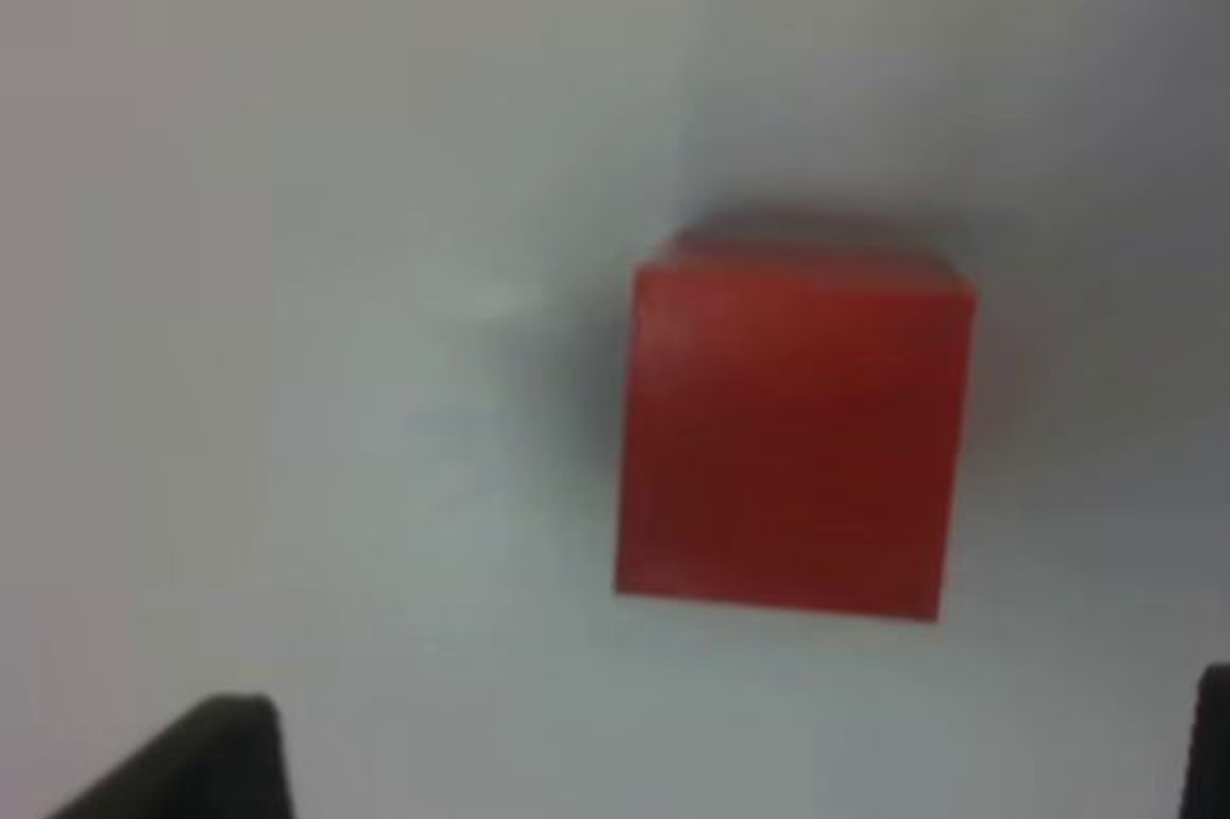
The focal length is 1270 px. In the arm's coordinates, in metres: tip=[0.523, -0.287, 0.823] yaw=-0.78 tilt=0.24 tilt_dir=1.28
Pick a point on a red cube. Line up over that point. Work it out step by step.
Red cube: pixel (786, 443)
Going straight down, the gripper lands at: (744, 622)
Gap right in the image ≈ 0.005 m
Gap up in the image ≈ 0.022 m
Image right, in the arm's axes = (cos(yaw), sin(yaw)) = (cos(-0.78), sin(-0.78)) = (0.711, -0.703)
Image up, in the arm's axes = (-sin(yaw), cos(yaw)) = (0.703, 0.711)
Move = gap right × image right + gap up × image up = 0.005 × (0.711, -0.703) + 0.022 × (0.703, 0.711) = (0.019, 0.012) m
New position = tip + move = (0.523, -0.287) + (0.019, 0.012) = (0.542, -0.275) m
Distance to move = √(0.019² + 0.012²) = 0.022 m
Lined up to begin with (within 0.02 m)? 0.022 ≥ 0.02, so no
